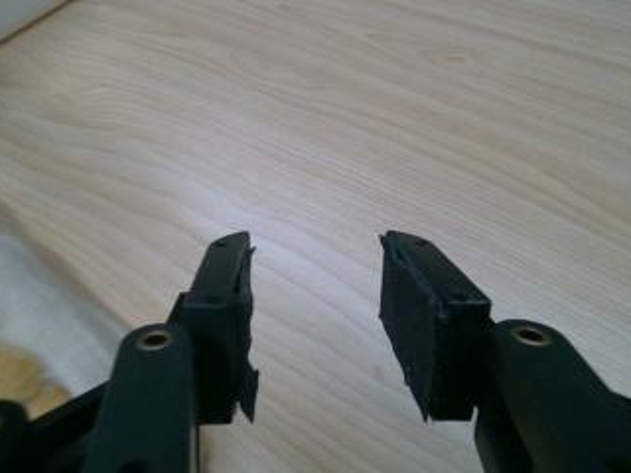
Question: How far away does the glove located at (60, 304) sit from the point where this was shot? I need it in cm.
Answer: About 16.8 cm

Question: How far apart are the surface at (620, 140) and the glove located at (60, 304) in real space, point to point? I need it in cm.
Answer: About 28.4 cm

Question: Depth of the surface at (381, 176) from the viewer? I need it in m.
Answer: About 0.227 m

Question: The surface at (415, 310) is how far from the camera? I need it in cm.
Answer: About 8.2 cm

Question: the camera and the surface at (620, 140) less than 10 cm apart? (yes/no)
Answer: No

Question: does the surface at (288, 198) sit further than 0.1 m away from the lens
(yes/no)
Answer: Yes

